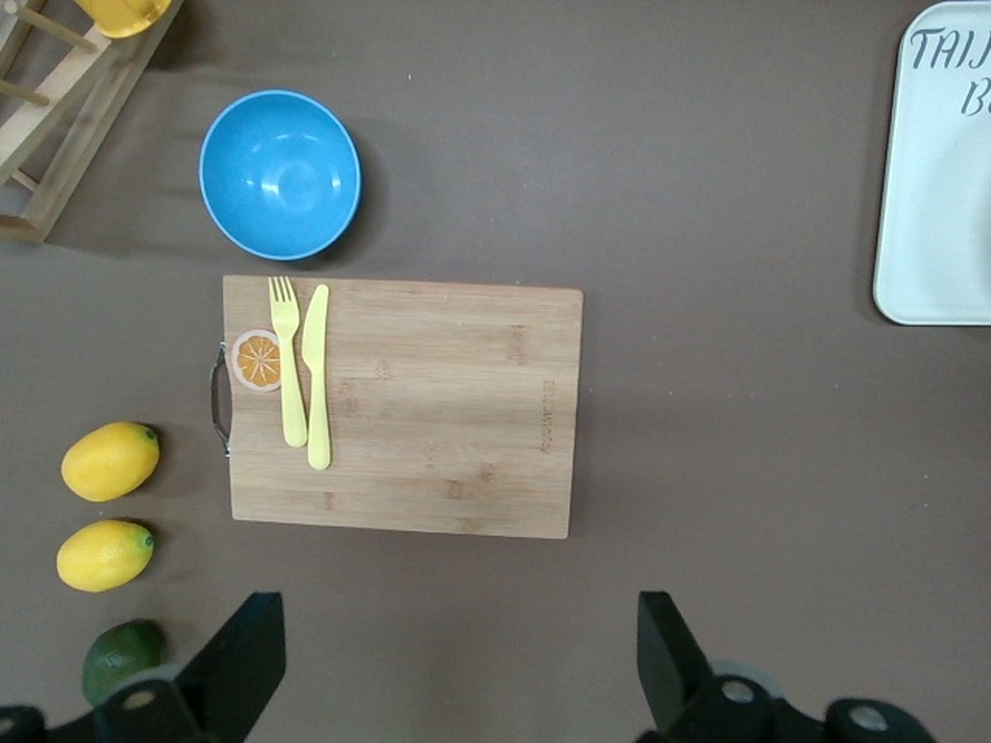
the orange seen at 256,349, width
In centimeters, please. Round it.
Approximately 4cm.
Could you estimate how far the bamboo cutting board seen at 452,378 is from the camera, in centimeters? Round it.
Somewhere near 55cm.
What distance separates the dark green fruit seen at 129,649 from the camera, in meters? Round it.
0.56m or so.
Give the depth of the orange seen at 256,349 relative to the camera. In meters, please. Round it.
0.54m from the camera.
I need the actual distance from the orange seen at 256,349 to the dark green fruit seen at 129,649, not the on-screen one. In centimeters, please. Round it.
Roughly 31cm in a straight line.
